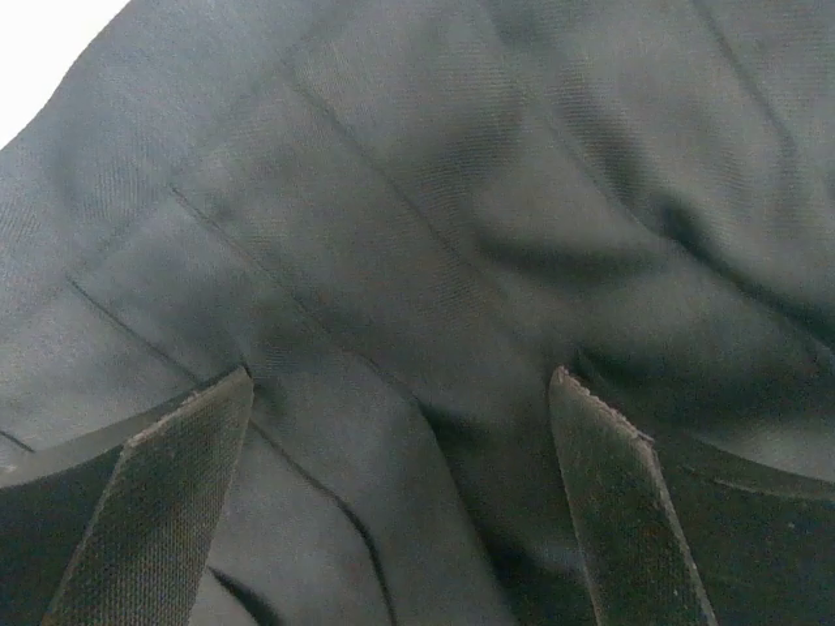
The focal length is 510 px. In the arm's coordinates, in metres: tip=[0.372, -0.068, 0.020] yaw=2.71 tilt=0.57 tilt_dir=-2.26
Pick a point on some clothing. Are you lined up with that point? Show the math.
Clothing: at (401, 208)
Where the gripper would land: (394, 366)
Offset right in the picture: about 0.003 m
Offset up in the picture: about 0.046 m
Picture right, in the arm's axes = (cos(yaw), sin(yaw)) = (cos(2.71), sin(2.71)) = (-0.908, 0.418)
Picture up, in the arm's axes = (-sin(yaw), cos(yaw)) = (-0.418, -0.908)
Move = offset right * picture right + offset up * picture up = 0.003 * (-0.908, 0.418) + 0.046 * (-0.418, -0.908) = (-0.022, -0.041) m
Goal = tip + move = (0.372, -0.068) + (-0.022, -0.041) = (0.350, -0.109) m
Length of the move = sqrt((-0.022)^2 + (-0.041)^2) = 0.047 m
Lined up (within 0.02 m)? 0.047 >= 0.02, so no
